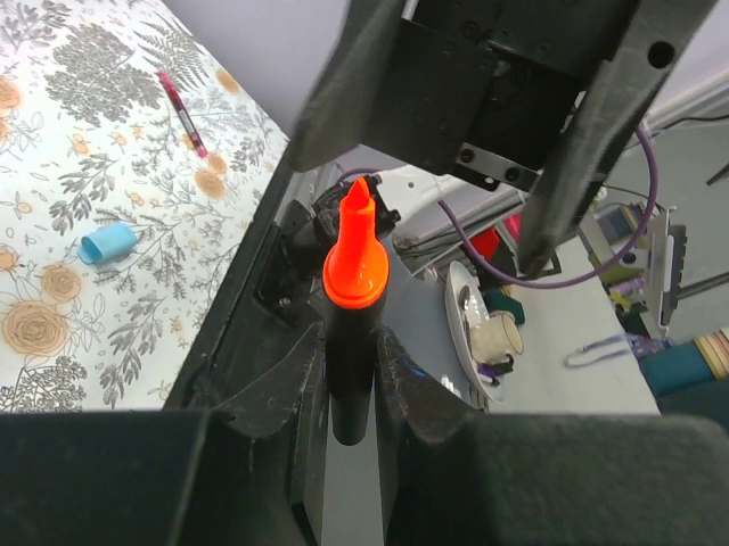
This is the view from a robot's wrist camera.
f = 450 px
Seen from the camera, the point at (629, 94) lies at a depth of 13 cm.
Measured from the camera, the point at (141, 282) is 39 cm away.
The direct distance between the point at (588, 379) and the point at (276, 91) works out to 228 cm.
Of the point at (588, 379) and the point at (601, 27), the camera is closer to the point at (601, 27).
